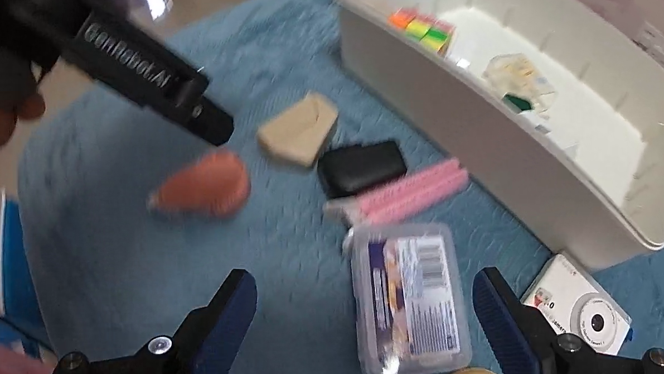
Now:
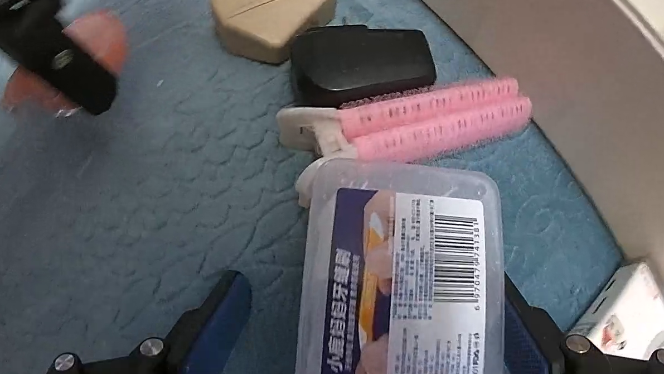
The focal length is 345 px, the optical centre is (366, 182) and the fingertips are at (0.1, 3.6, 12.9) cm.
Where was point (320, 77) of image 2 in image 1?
[341, 182]
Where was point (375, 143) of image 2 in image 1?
[380, 214]
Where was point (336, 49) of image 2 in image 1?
[347, 162]
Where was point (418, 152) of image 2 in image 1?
[404, 214]
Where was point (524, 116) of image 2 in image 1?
[465, 179]
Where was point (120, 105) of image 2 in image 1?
[210, 206]
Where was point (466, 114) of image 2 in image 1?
[428, 187]
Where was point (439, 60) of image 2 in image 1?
[408, 152]
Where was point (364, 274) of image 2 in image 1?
[388, 280]
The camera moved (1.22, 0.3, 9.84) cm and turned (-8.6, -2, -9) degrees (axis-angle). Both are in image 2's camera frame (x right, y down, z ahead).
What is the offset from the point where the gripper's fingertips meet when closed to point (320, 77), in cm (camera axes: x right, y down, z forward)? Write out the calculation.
Match in image 1: (341, 182)
Lens distortion: too large to triangulate
Estimated depth ~ 12.3 cm
Right of the camera ~ -1.7 cm
Down from the camera ~ -3.9 cm
Offset = (right, down, depth) - fingertips = (-1.7, -3.9, 12.3) - (0.1, 3.6, 12.9) = (-1.8, -7.5, -0.6) cm
Between the fingers? no
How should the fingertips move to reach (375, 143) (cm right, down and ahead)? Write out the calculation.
Match in image 1: (380, 214)
Lens distortion: small
Corrected for the turn = (380, 214) rotated by (8.6, 2, 9) degrees = (391, 165)
Disparity in y = 165 - 143 = 22 px
Pixels from centre = 165 - 182 = -17 px
Depth = (focal length * move down - pixels from centre * move ahead) / disparity = (345 * 0.3 - (-17) * 9.84) / 22 = (103.5 - (-167.28)) / 22 = 270.78 / 22 = 12.3 cm
Right of the camera = (x - centre x) * depth / focal length = (375 - 366) * 12.3 / 345 = 0.3 cm
Down from the camera = (y - centre y) * depth / focal length = (143 - 182) * 12.3 / 345 = -1.4 cm
Offset = (right, down, depth) - fingertips = (0.3, -1.4, 12.3) - (0.1, 3.6, 12.9) = (0.2, -5.0, -0.6) cm
Between the fingers? no
